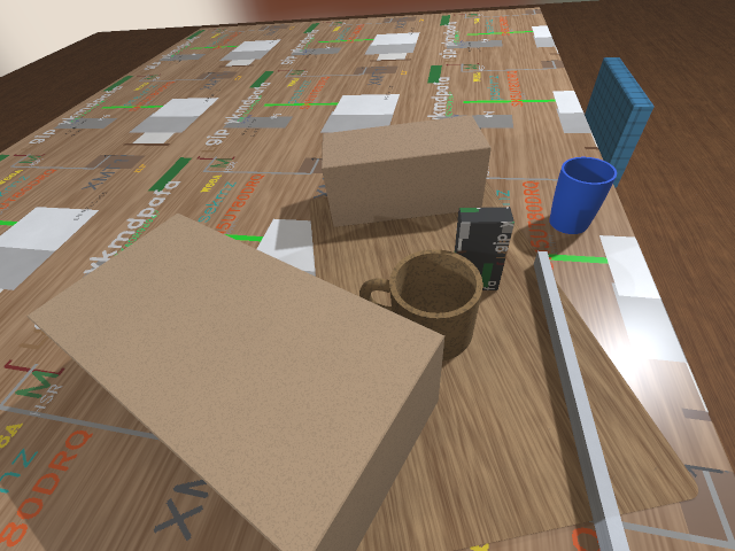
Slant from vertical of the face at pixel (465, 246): 0°
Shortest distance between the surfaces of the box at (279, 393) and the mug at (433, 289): 0.9 inches
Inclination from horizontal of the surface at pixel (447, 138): 0°
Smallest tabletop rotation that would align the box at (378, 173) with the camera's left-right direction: 4°
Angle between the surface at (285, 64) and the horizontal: 0°
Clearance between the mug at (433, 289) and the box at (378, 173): 4.7 inches
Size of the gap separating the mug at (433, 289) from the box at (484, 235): 0.4 inches
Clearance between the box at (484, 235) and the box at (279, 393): 4.2 inches
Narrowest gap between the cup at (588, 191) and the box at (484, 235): 3.7 inches
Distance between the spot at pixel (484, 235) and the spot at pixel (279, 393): 7.8 inches
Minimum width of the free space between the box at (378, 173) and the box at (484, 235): 3.8 inches
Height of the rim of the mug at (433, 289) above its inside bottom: 2.1 inches
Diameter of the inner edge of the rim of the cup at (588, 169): 1.7 inches
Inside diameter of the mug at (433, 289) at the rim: 2.4 inches
